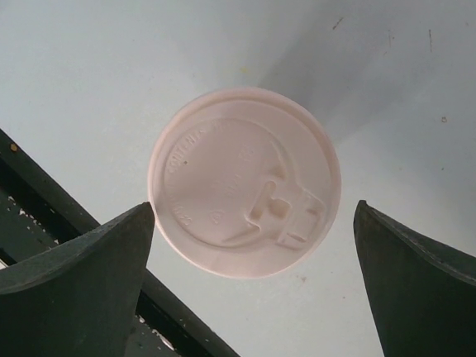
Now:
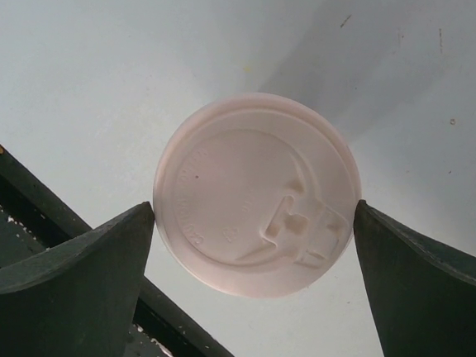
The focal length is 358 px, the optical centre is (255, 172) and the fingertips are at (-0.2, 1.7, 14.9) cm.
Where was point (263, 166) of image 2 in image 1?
[247, 153]
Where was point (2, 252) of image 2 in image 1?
[13, 243]
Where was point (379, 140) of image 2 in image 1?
[373, 137]
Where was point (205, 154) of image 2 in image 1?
[193, 141]
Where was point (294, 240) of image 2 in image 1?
[276, 224]
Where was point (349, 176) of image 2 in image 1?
[326, 162]
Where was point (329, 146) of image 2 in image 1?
[309, 135]
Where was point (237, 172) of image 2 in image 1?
[223, 159]
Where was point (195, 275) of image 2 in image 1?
[185, 256]
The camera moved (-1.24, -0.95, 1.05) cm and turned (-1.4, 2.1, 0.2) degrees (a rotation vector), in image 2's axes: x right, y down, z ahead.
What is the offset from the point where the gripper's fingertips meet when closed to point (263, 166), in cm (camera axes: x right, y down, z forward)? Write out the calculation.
In image 1: (247, 153)
Lens distortion: small
Without the rotation = (247, 153) rotated by (1.4, -2.1, -0.2) degrees = (234, 144)
Disparity in x = 234 - 263 = -29 px
Pixels from centre = 234 - 255 = -21 px
Depth = (focal length * move right - pixels from centre * move ahead) / disparity = (358 * (-1.24) - (-21) * 1.05) / (-29) = (-443.92 - (-22.05)) / (-29) = -421.87 / (-29) = 14.5 cm
Right of the camera = (x - centre x) * depth / focal length = (263 - 255) * 14.5 / 358 = 0.3 cm
Down from the camera = (y - centre y) * depth / focal length = (166 - 172) * 14.5 / 358 = -0.2 cm
From the fingertips = (right, down, depth) - fingertips = (0.3, -0.2, 14.5) - (-0.2, 1.7, 14.9) = (0.5, -1.9, -0.4) cm
Between the fingers? maybe
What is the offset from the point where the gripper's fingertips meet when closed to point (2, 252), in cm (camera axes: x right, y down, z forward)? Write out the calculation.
In image 1: (13, 243)
Lens distortion: small
Without the rotation = (13, 243) rotated by (1.4, -2.1, -0.2) degrees = (-5, 237)
Disparity in y = 237 - 252 = -15 px
Pixels from centre = 237 - 172 = 65 px
Depth = (focal length * move down - pixels from centre * move ahead) / disparity = (358 * (-0.95) - 65 * 1.05) / (-15) = (-340.1 - 68.25) / (-15) = -408.35 / (-15) = 27.2 cm
Right of the camera ~ -19.6 cm
Down from the camera ~ 6.2 cm
From the fingertips = (right, down, depth) - fingertips = (-19.6, 6.2, 27.2) - (-0.2, 1.7, 14.9) = (-19.4, 4.5, 12.3) cm
Between the fingers? no
